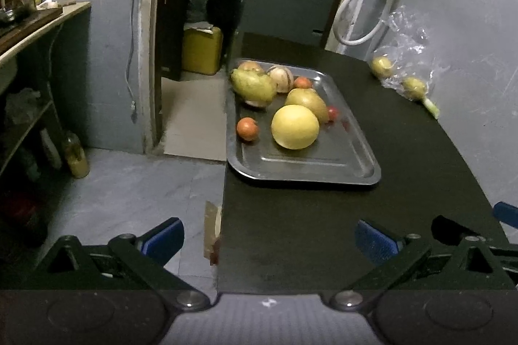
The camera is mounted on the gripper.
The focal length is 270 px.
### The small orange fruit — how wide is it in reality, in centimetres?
About 2.9 cm.

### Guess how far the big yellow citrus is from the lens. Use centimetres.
Maybe 32.7 cm.

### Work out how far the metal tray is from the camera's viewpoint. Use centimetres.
Estimated at 35.1 cm.

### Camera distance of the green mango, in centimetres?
It's about 37.7 cm away.

